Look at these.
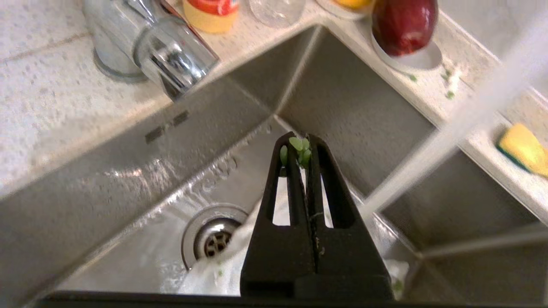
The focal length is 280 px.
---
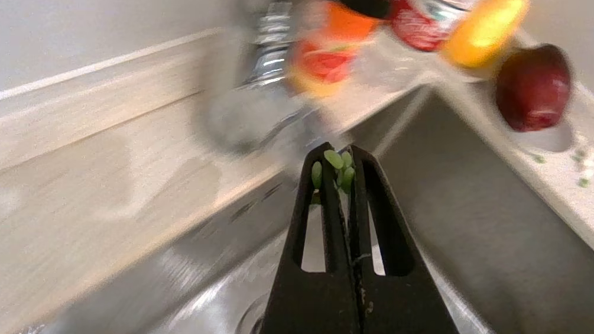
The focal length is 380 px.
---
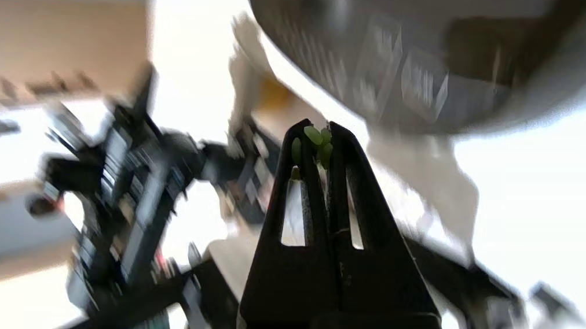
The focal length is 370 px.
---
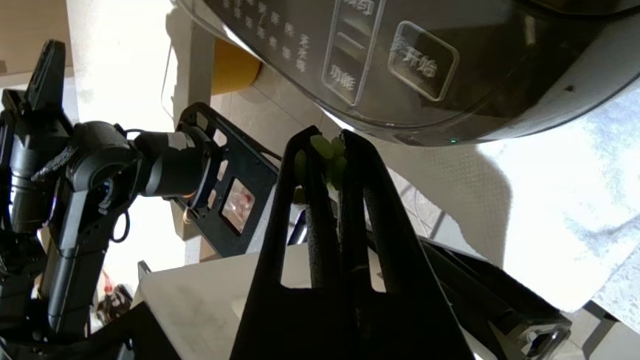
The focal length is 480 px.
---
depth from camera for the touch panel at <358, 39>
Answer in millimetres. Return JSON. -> {"answer_mm": 152}
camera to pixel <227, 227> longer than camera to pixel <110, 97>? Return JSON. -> {"answer": false}
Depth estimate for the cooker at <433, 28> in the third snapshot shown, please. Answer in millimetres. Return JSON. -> {"answer_mm": 154}
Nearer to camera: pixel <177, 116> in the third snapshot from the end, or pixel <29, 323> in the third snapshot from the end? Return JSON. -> {"answer": "pixel <29, 323> in the third snapshot from the end"}
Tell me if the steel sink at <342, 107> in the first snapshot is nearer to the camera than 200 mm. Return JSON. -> {"answer": false}
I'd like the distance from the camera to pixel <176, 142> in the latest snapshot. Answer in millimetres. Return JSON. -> {"answer_mm": 581}
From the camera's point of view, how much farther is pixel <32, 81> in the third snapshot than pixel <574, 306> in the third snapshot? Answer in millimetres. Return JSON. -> {"answer_mm": 2013}
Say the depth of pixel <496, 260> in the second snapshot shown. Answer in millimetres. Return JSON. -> {"answer_mm": 487}
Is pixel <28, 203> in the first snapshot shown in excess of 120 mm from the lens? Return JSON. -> {"answer": true}
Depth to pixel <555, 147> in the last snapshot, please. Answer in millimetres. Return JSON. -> {"answer_mm": 309}
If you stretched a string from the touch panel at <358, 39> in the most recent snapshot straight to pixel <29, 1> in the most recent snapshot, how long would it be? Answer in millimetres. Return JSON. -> {"answer_mm": 2684}
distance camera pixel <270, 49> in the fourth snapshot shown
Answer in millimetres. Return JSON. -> {"answer_mm": 192}
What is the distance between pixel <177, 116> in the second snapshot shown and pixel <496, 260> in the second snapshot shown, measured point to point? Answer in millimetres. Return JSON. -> {"answer_mm": 430}
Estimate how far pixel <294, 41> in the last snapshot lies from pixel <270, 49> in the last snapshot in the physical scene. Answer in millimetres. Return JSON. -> {"answer_mm": 17}
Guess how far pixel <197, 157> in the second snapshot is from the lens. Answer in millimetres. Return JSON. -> {"answer_mm": 280}
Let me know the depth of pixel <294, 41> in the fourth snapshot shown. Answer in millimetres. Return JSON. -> {"answer_mm": 178}
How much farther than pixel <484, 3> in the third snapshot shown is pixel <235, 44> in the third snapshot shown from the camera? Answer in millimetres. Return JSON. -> {"answer_mm": 564}
